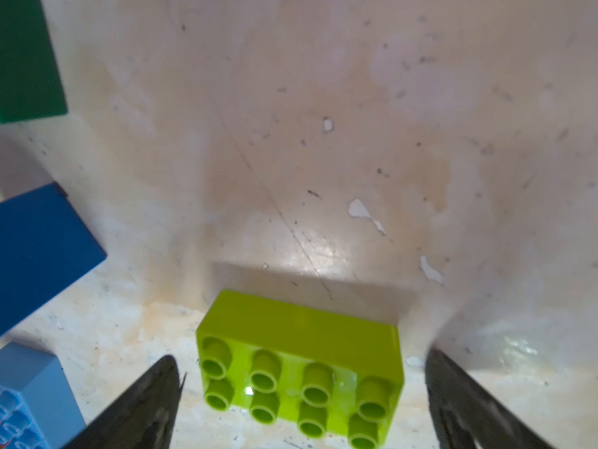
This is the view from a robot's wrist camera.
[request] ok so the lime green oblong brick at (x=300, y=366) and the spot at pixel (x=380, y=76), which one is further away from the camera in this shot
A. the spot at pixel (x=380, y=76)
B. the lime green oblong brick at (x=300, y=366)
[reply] B.
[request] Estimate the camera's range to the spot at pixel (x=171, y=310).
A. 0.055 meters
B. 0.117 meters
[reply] B.
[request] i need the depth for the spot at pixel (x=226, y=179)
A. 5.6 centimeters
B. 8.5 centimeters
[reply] B.
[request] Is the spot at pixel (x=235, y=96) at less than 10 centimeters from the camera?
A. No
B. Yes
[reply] B.
